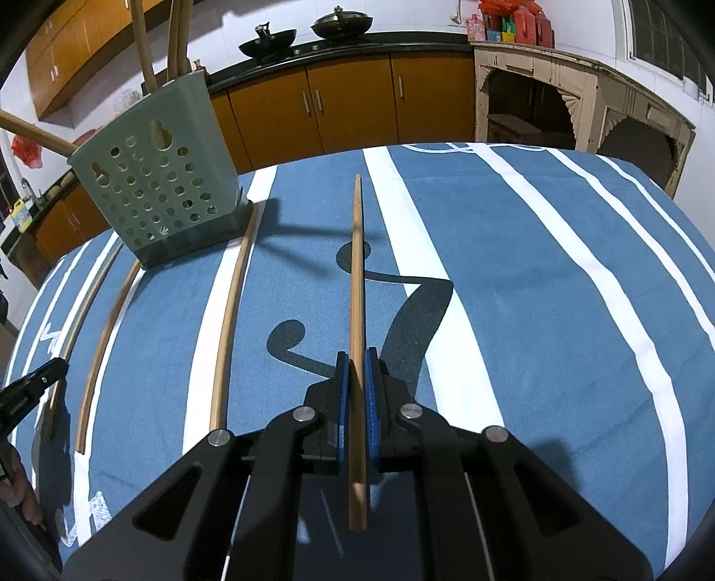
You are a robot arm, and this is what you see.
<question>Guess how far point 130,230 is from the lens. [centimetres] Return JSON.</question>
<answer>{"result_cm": 18.5}</answer>
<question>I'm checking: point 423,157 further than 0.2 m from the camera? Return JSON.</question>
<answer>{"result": true}</answer>
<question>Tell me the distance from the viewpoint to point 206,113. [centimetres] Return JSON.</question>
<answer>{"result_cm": 15.6}</answer>
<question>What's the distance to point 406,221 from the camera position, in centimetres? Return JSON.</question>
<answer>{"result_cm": 20.2}</answer>
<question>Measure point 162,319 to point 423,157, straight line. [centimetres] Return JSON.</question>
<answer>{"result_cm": 29.8}</answer>
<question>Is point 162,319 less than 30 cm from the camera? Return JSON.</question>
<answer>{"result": true}</answer>
